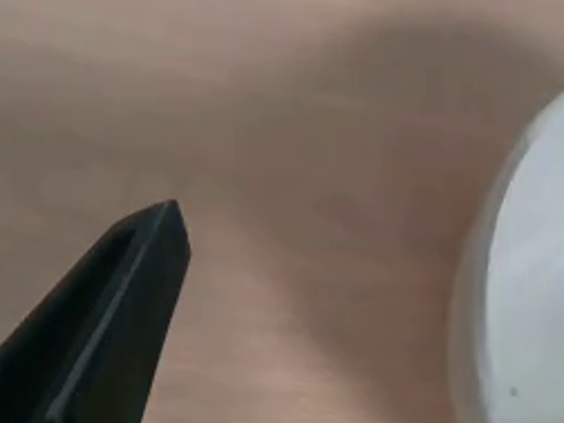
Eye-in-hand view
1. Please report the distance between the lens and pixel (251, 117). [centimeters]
19.5 cm
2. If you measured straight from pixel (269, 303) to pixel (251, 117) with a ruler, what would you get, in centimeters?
5.0 cm
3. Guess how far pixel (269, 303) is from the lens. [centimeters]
17.8 cm
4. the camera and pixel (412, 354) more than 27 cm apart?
nope
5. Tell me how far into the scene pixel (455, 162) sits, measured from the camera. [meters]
0.203 m
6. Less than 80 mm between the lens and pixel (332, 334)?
nope
